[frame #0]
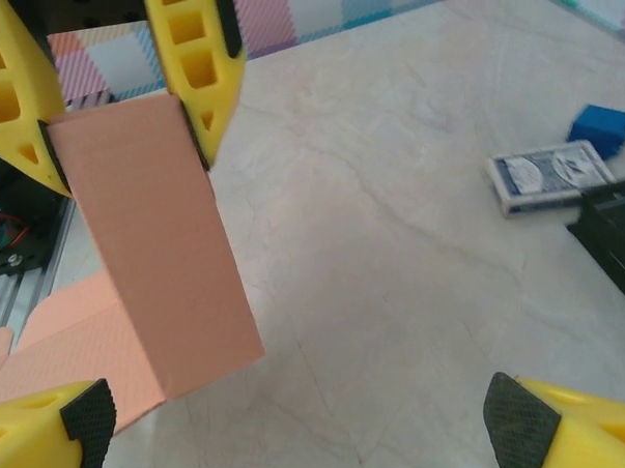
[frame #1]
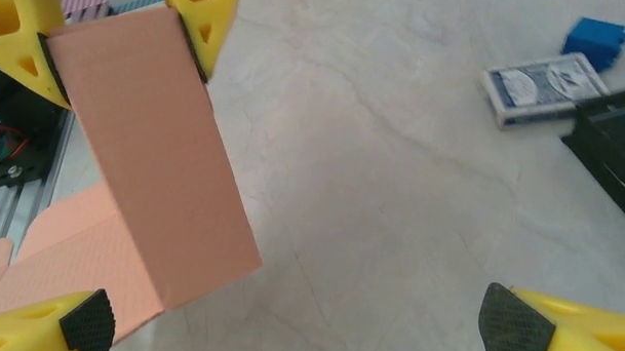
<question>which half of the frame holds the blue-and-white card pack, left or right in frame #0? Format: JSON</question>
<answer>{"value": "right"}</answer>
